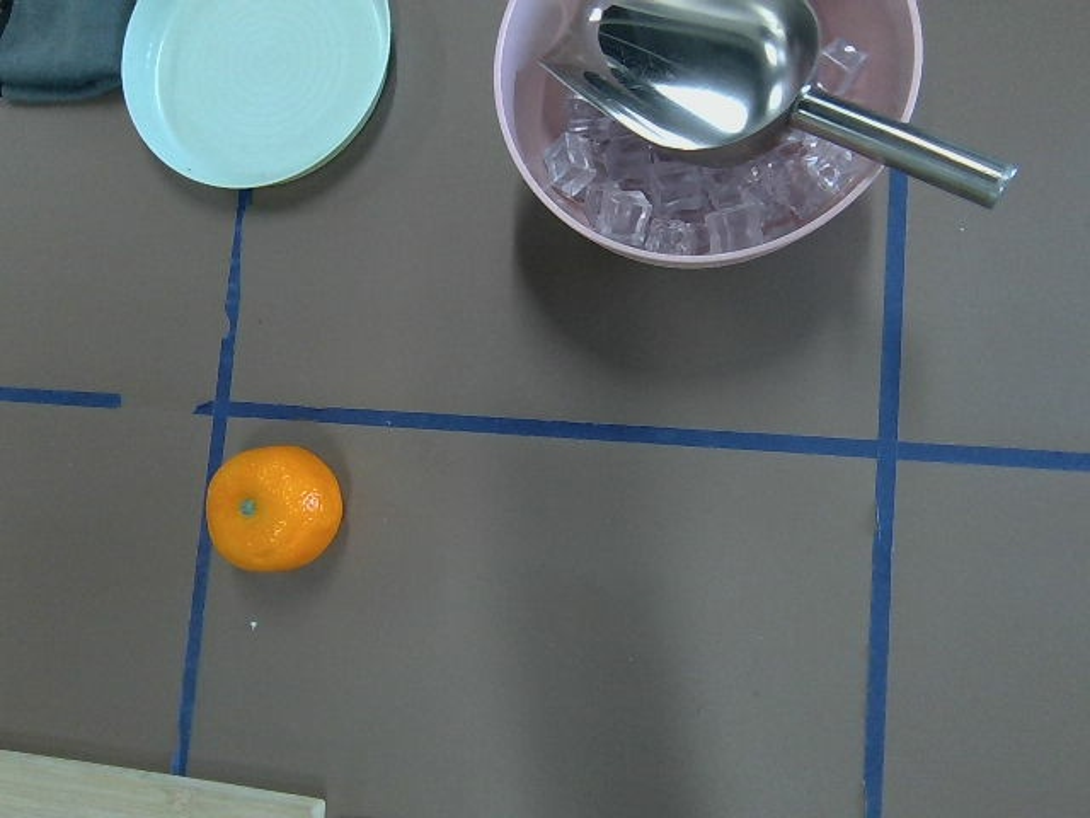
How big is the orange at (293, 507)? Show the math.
Physical size ≈ 7.3 cm
Edge pixels: (206, 507), (341, 507)
Size in the image = 341 - 206 = 135 px
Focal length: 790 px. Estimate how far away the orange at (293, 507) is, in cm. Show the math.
Depth = focal length · physical size / size in the image = 790 · 7.3 / 135 = 42.7 cm
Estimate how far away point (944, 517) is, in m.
0.42
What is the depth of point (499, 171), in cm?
48.7
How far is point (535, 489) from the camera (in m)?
0.46
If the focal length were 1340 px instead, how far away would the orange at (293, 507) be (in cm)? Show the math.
Depth = focal length · physical size / size in the image = 1340 · 7.3 / 135 = 72.5 cm
